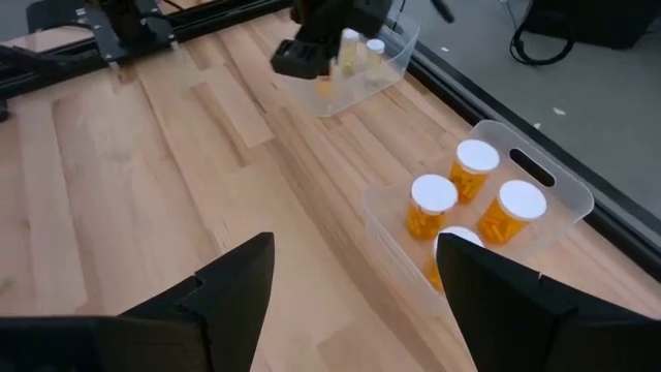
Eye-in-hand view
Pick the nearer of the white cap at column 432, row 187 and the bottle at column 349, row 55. The white cap.
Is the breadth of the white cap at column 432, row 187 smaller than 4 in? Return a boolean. True
